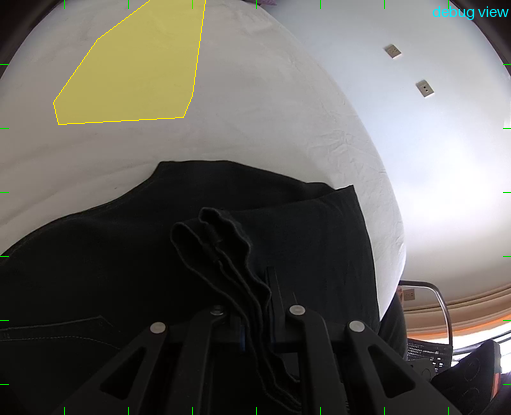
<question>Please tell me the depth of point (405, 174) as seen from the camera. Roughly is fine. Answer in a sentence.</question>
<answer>In this image, the depth of point (405, 174) is roughly 106 cm.</answer>
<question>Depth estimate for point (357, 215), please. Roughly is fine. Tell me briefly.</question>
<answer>The image puts point (357, 215) at a depth of 23 cm.</answer>
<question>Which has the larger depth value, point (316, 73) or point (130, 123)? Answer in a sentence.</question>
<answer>Of point (316, 73) and point (130, 123), the more remote from the camera is point (316, 73).</answer>
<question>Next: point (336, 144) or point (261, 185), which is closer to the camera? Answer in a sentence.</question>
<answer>Between point (336, 144) and point (261, 185), the lens is nearest to point (261, 185).</answer>
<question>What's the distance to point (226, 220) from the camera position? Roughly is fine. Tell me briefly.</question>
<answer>Measured from the camera, point (226, 220) is 12 cm away.</answer>
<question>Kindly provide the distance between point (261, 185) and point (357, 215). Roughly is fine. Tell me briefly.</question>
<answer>Straight-line distance, point (261, 185) to point (357, 215): 14 cm.</answer>
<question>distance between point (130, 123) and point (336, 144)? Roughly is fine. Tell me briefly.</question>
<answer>Straight-line distance, point (130, 123) to point (336, 144): 31 cm.</answer>
